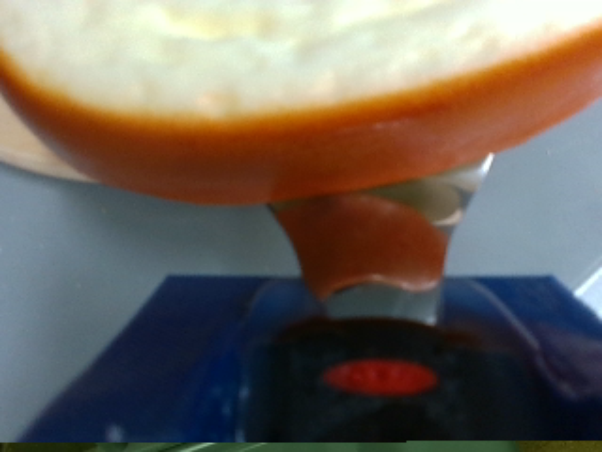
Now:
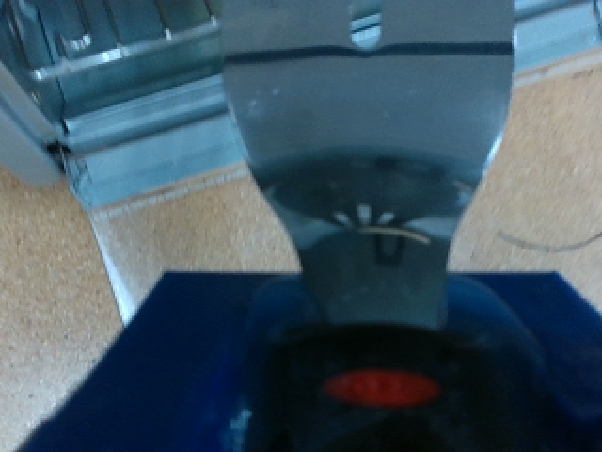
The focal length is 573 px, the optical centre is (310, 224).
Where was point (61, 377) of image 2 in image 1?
out of view
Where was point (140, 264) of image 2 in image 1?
out of view
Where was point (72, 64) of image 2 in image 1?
out of view
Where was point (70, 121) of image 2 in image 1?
out of view
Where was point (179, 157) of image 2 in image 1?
out of view
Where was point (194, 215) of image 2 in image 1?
out of view
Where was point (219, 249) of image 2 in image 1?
out of view
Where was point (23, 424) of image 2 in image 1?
out of view
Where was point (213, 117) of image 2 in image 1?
out of view
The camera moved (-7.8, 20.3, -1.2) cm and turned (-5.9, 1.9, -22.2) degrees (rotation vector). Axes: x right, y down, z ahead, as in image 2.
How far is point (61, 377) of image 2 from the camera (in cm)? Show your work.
In image 1: out of view, so can't triangulate
Estimated depth ≈ 31.7 cm
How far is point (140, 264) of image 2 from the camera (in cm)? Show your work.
In image 1: out of view, so can't triangulate
Estimated depth ≈ 33.2 cm
